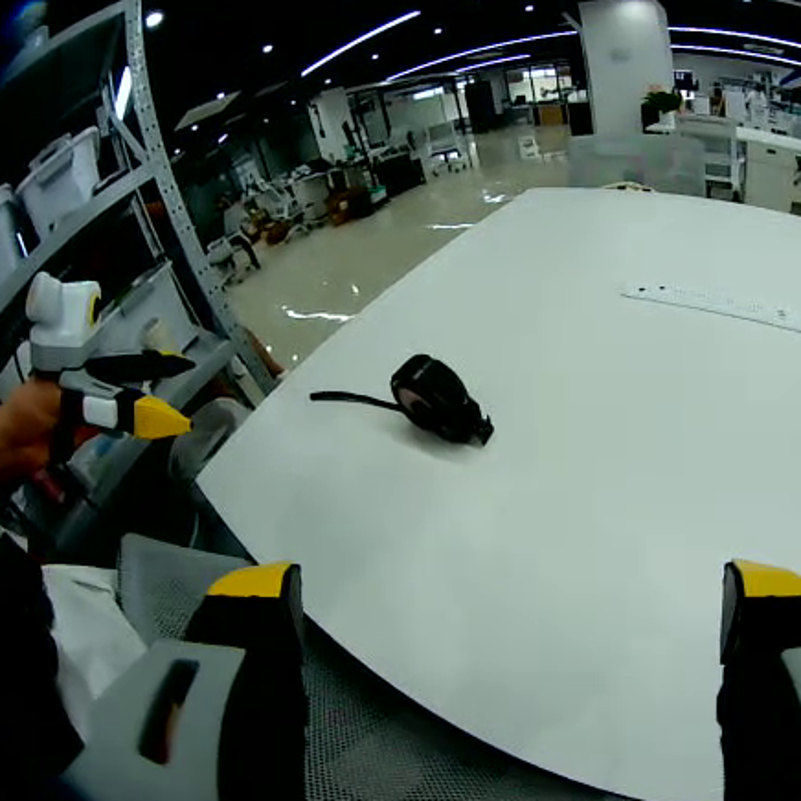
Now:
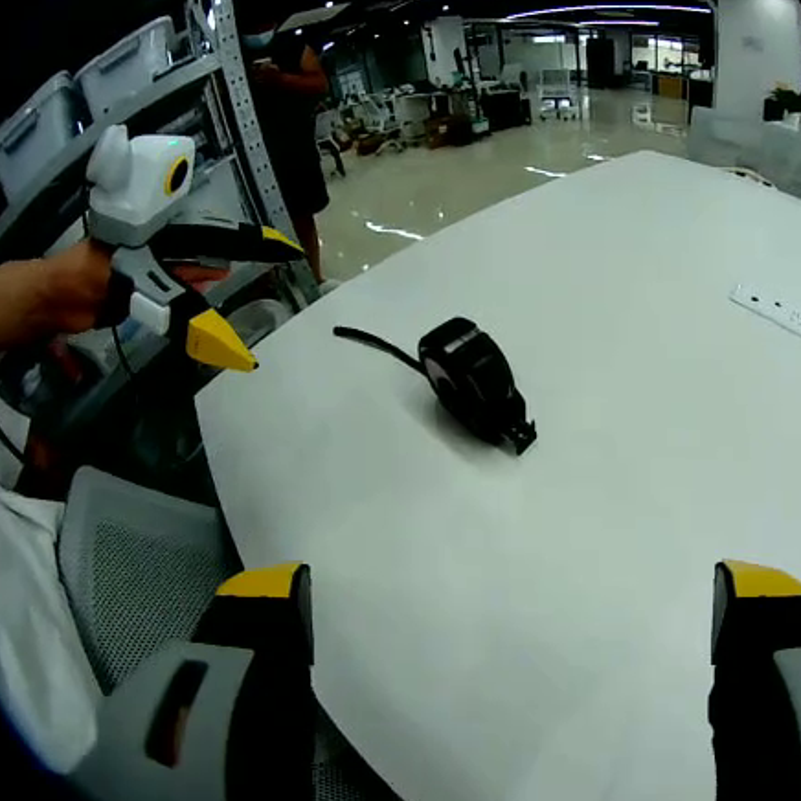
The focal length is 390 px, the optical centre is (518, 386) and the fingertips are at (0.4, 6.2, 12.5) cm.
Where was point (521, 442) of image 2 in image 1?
[483, 434]
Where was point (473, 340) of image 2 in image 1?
[431, 367]
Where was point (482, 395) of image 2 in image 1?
[448, 404]
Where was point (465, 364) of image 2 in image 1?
[430, 385]
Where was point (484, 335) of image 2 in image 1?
[437, 361]
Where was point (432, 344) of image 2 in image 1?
[402, 377]
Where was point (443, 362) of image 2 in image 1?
[414, 388]
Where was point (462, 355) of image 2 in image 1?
[426, 379]
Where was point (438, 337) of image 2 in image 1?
[405, 371]
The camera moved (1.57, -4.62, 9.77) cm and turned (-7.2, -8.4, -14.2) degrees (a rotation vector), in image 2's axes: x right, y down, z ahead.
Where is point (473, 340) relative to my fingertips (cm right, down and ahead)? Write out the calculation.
Same point in image 1: (431, 367)
Lens distortion: small
Without the rotation = (431, 367) rotated by (7.2, 8.4, 14.2) degrees = (501, 305)
Parallax in y = 305 − 340 = -35 px
Pixels from centre = 305 − 386 = -81 px
Depth = (focal length × move down − pixels from centre × move ahead) / parallax = (390 × (-4.62) − (-81) × 9.77) / (-35) = (-1801.8 − (-791.37)) / (-35) = -1010.43 / (-35) = 28.9 cm
Right of the camera = (x − centre x) × depth / focal length = (473 − 518) × 28.9 / 390 = -3.3 cm
Down from the camera = (y − centre y) × depth / focal length = (340 − 386) × 28.9 / 390 = -3.4 cm
Offset = (right, down, depth) − fingertips = (-3.3, -3.4, 28.9) − (0.4, 6.2, 12.5) = (-3.7, -9.6, 16.4) cm
If I closed now, would that point be between the fingertips? no
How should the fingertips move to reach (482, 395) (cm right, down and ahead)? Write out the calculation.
Same point in image 1: (448, 404)
Lens distortion: small
Without the rotation = (448, 404) rotated by (7.2, 8.4, 14.2) degrees = (509, 345)
Parallax in y = 345 − 395 = -50 px
Pixels from centre = 345 − 386 = -41 px
Depth = (focal length × move down − pixels from centre × move ahead) / parallax = (390 × (-4.62) − (-41) × 9.77) / (-50) = (-1801.8 − (-400.57)) / (-50) = -1401.23 / (-50) = 28.0 cm
Right of the camera = (x − centre x) × depth / focal length = (482 − 518) × 28.0 / 390 = -2.6 cm
Down from the camera = (y − centre y) × depth / focal length = (395 − 386) × 28.0 / 390 = 0.6 cm
Offset = (right, down, depth) − fingertips = (-2.6, 0.6, 28.0) − (0.4, 6.2, 12.5) = (-3.0, -5.6, 15.5) cm
If I closed now, would that point be between the fingertips? no
